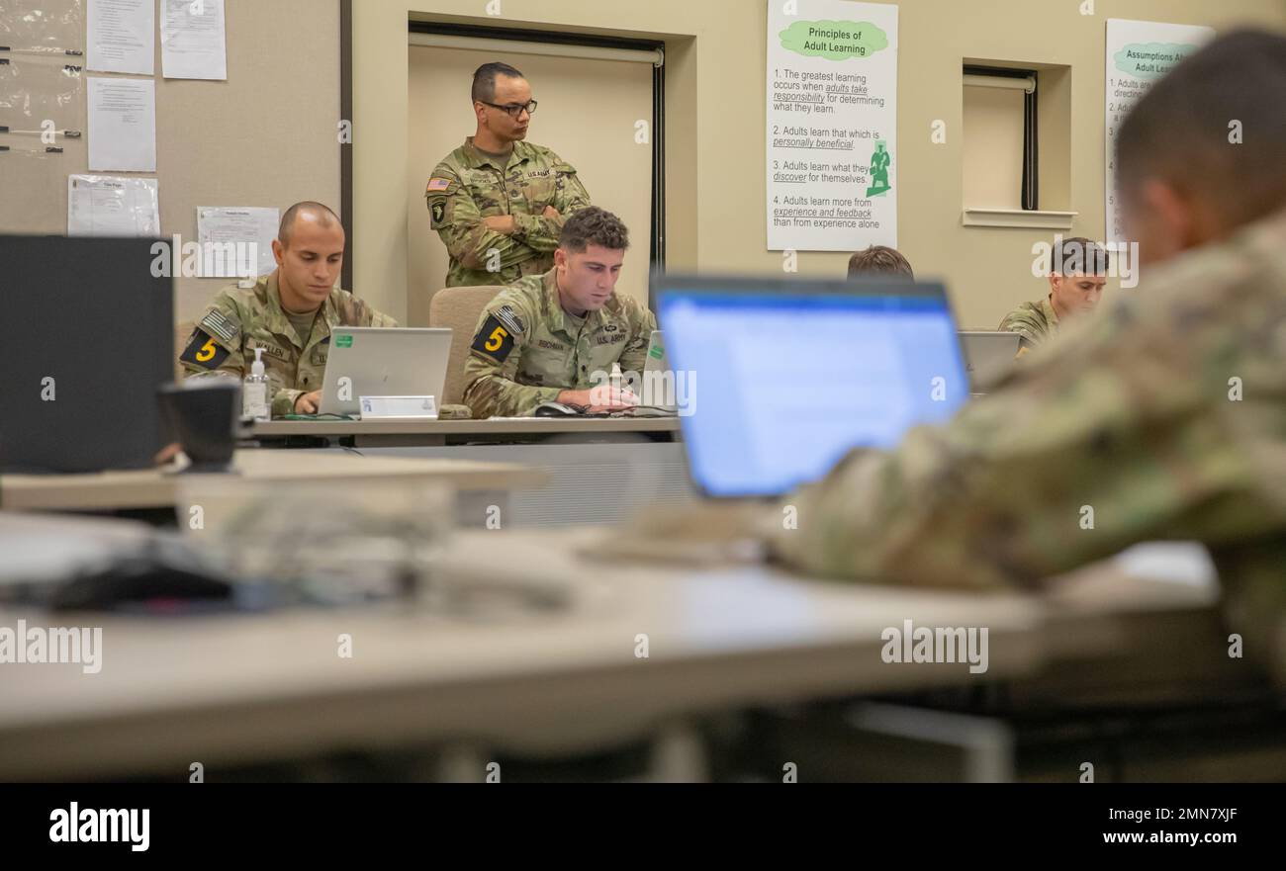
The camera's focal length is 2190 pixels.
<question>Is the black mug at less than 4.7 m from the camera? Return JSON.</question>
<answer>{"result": true}</answer>
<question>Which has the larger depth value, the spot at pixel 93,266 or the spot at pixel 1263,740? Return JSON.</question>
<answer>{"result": "spot at pixel 93,266"}</answer>
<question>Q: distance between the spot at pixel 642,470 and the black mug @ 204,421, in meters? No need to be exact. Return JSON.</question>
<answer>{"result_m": 1.4}</answer>
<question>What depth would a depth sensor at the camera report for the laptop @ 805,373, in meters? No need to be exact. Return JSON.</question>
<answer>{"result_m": 2.5}</answer>
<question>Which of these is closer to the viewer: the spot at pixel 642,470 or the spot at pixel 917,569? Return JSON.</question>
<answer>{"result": "spot at pixel 917,569"}</answer>
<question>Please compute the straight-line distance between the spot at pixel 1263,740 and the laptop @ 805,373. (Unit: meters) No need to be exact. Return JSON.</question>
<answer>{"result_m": 0.7}</answer>
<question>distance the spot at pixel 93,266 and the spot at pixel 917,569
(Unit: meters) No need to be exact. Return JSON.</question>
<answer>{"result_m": 1.3}</answer>
